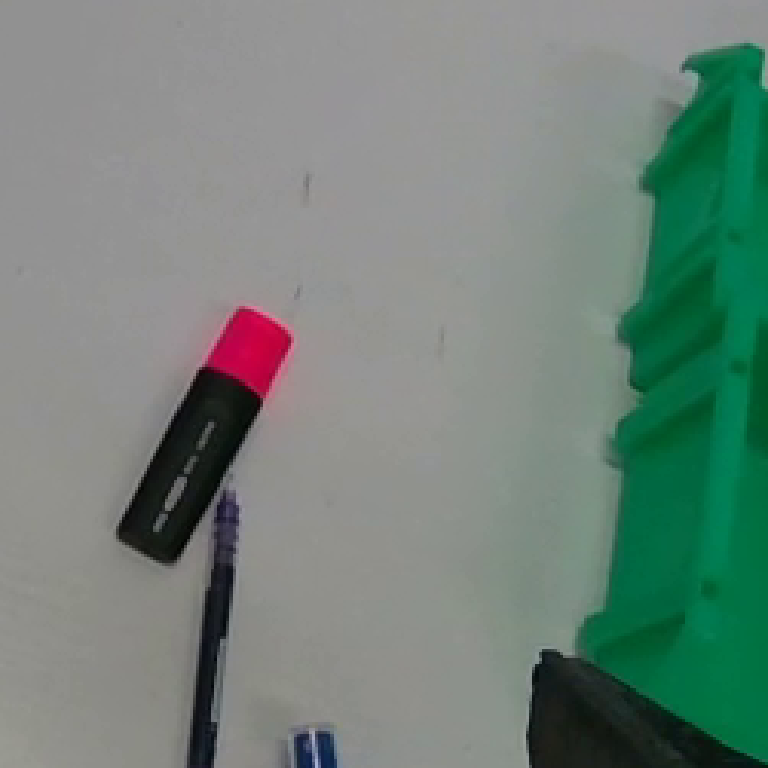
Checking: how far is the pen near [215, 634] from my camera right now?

419 millimeters.

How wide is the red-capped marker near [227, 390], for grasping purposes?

27 millimeters.

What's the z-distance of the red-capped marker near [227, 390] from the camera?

440 millimeters.

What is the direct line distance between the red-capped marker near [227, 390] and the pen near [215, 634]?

90 millimeters.

